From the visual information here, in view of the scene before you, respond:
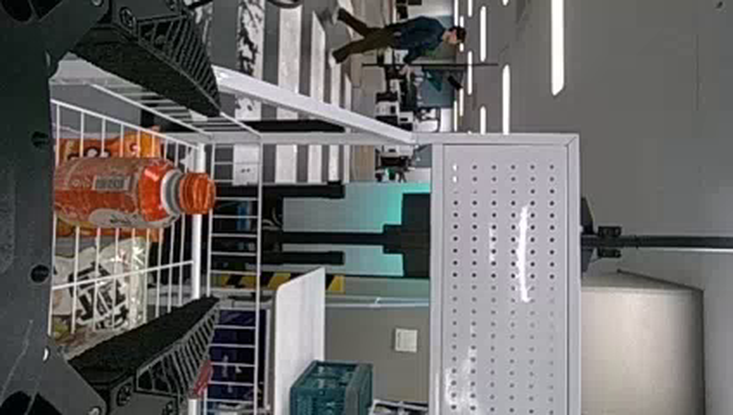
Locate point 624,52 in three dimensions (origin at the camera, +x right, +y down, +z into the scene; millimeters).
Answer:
(1862, -1106, 2672)

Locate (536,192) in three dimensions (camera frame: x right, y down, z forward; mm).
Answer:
(224, -17, 491)

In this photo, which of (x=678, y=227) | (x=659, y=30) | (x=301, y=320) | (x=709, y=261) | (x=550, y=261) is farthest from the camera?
(x=659, y=30)

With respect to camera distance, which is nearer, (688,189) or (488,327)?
(488,327)

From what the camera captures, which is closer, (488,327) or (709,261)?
(488,327)

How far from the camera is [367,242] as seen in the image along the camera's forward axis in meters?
1.428

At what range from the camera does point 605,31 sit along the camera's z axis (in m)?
2.948

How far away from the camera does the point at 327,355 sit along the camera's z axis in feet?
7.170

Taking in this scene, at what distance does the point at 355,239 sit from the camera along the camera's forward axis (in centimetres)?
143.9

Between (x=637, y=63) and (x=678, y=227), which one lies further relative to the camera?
(x=637, y=63)

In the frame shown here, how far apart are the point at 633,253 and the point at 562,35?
2.439 metres

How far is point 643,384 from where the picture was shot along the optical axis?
6.283ft

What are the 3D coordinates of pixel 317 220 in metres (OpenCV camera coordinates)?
(-0.307, 0.090, 2.334)

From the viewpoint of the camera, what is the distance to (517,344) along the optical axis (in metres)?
0.488

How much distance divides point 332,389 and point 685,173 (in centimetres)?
217.5

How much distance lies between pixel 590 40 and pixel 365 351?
314.9cm

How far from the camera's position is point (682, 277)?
2.038 meters

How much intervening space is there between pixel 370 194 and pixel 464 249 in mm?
1792

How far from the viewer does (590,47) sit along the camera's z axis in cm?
317.8

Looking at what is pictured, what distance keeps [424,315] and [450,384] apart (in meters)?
1.654

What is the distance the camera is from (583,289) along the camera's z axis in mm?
1996

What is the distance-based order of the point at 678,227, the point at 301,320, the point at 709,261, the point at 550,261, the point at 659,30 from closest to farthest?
the point at 550,261 → the point at 301,320 → the point at 709,261 → the point at 678,227 → the point at 659,30

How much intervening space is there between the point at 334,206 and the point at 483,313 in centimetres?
186.6
